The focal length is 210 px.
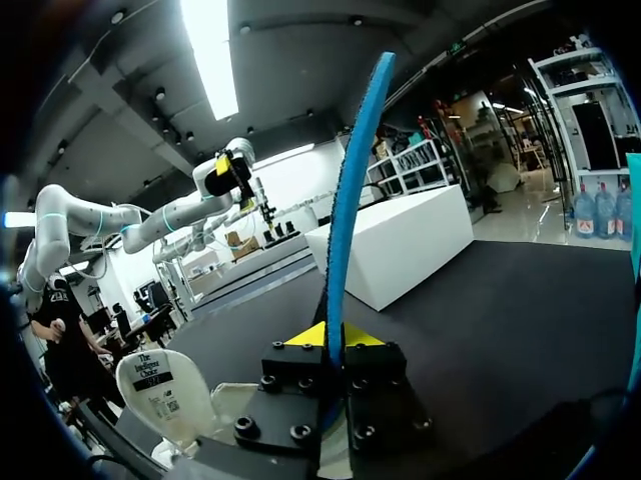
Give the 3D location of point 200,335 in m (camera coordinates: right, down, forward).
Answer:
(-0.442, 0.294, 0.542)

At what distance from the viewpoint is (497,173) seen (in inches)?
137.29

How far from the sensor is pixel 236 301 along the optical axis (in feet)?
2.58

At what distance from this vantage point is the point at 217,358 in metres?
0.37

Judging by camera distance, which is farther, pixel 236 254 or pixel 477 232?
pixel 236 254

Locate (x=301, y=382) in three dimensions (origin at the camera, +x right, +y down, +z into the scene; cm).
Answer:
(-1.3, 5.3, 6.8)

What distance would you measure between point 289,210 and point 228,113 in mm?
2184

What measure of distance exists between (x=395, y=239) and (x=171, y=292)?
6.976 feet

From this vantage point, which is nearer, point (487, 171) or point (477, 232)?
point (477, 232)

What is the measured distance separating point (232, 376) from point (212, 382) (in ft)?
0.17

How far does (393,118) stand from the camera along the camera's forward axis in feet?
9.84

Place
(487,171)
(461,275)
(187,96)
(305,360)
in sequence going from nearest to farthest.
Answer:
(305,360) → (461,275) → (187,96) → (487,171)

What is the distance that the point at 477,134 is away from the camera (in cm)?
375.5

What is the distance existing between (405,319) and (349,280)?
0.15 meters

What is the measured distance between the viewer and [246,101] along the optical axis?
2.90 m

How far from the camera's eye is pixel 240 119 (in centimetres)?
340.4

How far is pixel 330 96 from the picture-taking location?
3887mm

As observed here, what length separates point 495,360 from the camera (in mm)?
146

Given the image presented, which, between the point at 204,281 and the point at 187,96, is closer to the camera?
the point at 187,96

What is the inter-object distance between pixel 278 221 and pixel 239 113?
2.44 m

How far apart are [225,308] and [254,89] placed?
3.63 m

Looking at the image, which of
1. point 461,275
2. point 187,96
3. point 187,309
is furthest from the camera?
point 187,96

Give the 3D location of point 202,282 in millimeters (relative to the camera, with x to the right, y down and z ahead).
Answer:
(-2826, 775, 3798)
